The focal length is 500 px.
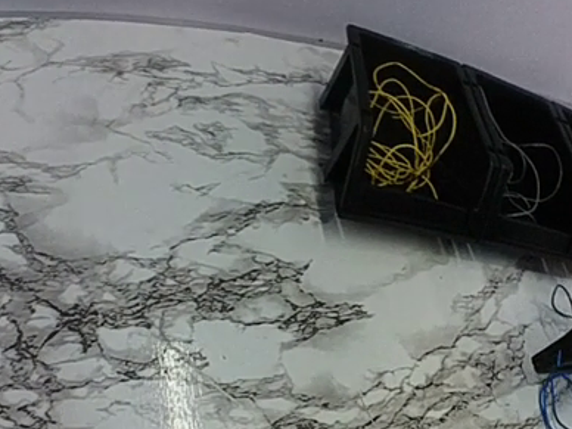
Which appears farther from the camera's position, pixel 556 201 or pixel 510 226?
pixel 556 201

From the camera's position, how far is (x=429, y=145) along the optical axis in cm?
44.9

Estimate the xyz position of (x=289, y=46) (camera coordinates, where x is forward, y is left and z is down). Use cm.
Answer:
(51.2, -0.1, -17.9)

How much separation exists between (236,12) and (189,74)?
12.6cm

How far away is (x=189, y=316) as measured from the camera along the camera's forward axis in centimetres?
30.3

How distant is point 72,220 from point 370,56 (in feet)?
0.938

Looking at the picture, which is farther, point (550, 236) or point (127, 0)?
point (127, 0)

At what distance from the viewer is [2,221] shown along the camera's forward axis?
0.986 feet

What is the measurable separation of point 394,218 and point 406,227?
14mm

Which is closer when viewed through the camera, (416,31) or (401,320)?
(401,320)

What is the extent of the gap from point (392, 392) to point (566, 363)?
0.420 feet

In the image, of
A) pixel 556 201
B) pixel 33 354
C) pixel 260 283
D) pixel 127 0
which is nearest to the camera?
pixel 33 354

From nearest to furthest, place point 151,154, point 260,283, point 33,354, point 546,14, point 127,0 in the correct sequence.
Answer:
point 33,354
point 260,283
point 151,154
point 127,0
point 546,14

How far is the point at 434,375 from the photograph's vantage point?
1.070 ft

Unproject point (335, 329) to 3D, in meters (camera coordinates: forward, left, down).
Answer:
(0.327, -0.033, 0.077)

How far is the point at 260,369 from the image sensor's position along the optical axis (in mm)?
295

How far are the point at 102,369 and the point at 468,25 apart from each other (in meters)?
0.560

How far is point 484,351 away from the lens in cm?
35.1

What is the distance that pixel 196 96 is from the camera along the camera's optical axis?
42.4cm

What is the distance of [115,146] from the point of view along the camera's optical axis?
0.366m

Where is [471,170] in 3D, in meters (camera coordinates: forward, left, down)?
(0.392, -0.152, -0.038)

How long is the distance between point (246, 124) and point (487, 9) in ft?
1.180

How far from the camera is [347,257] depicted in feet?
1.203
